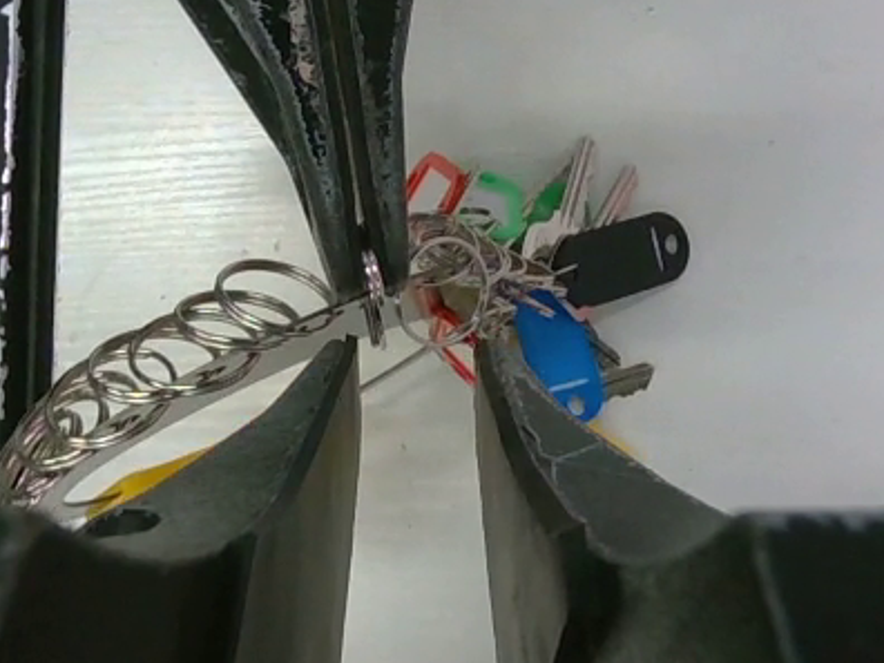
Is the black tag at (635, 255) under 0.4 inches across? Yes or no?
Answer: No.
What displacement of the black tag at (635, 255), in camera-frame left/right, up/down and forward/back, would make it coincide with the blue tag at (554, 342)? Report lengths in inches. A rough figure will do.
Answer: left by 1; down by 1; back by 0
